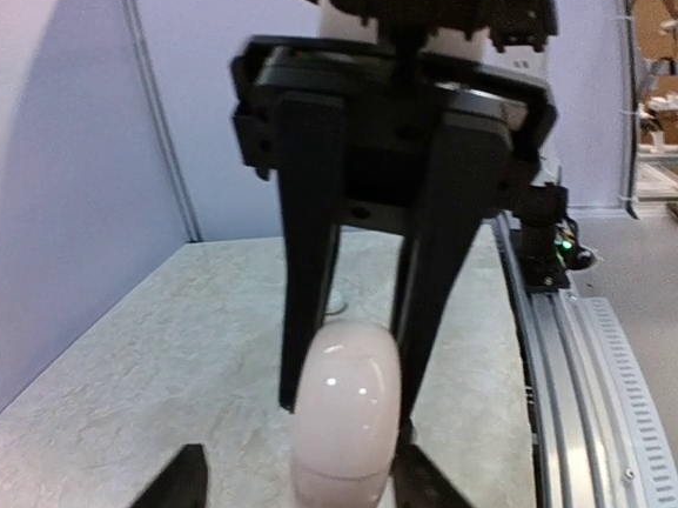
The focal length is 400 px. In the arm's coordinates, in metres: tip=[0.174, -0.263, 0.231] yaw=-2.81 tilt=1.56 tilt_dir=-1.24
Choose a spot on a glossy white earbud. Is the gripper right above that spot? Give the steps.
Glossy white earbud: at (344, 429)
Where the gripper would land: below the image
Error right in the image ≈ 0.013 m
Error up in the image ≈ -0.012 m (as if seen from straight overhead; perspective puts the point's pixel above the landing spot)
Image right, in the arm's axes = (cos(yaw), sin(yaw)) = (cos(-2.81), sin(-2.81)) = (-0.946, -0.326)
Image up, in the arm's axes = (-sin(yaw), cos(yaw)) = (0.326, -0.946)
Move = error right × image right + error up × image up = 0.013 × (-0.946, -0.326) + (-0.012) × (0.326, -0.946) = (-0.016, 0.007) m
Target = tip + move = (0.174, -0.263) + (-0.016, 0.007) = (0.158, -0.256) m
Length of the move = √((-0.016)² + 0.007²) = 0.017 m
Lined up (within 0.02 m)? 0.017 < 0.02, so yes
